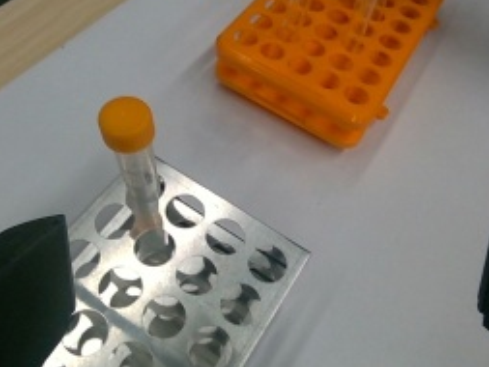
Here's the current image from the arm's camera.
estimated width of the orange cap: 20 millimeters.
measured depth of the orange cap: 161 millimeters.
